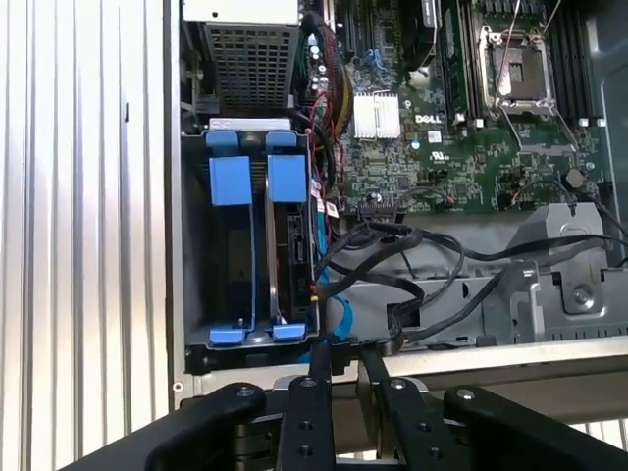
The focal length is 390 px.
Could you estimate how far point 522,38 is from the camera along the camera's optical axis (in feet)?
1.308

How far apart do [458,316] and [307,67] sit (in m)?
0.248

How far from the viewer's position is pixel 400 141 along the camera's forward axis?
37.0 centimetres

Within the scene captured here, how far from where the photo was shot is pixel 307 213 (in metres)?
0.220

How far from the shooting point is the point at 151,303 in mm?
346

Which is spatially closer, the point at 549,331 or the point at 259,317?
the point at 259,317

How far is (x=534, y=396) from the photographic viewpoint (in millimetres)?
205

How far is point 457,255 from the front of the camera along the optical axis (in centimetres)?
37.3

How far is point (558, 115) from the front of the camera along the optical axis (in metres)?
0.381

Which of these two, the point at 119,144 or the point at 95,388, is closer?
the point at 95,388

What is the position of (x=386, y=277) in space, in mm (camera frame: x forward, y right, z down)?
(257, 48, 24)

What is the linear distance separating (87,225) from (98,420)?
0.554 feet

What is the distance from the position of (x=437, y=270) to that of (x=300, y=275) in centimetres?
20.3

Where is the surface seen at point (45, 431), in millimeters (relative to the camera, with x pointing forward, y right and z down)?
(320, -223, 159)

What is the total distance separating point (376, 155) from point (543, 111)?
0.589 ft

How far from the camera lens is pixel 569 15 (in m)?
0.406

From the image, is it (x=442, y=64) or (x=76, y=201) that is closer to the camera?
(x=76, y=201)

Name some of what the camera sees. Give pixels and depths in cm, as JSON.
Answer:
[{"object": "disk", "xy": [274, 255], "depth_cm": 21.5}]
